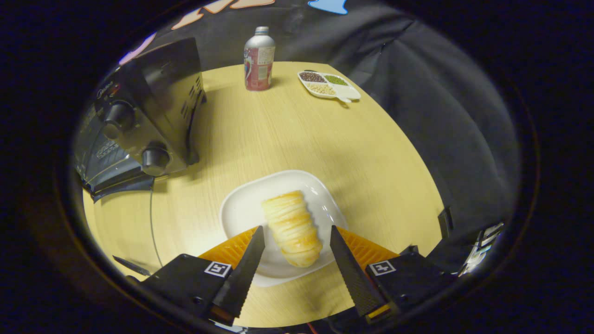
Measured from the camera, the plate at [241, 208] is 17 centimetres away.
Along the camera's viewing axis, the ridged pastry at [292, 227] is 15 centimetres out.
Subtracting the depth of the spot at pixel [234, 215] from that of the wooden table at [288, 134] gives 8 centimetres.
The estimated depth of the spot at pixel [214, 80] from the camera is 30 centimetres.
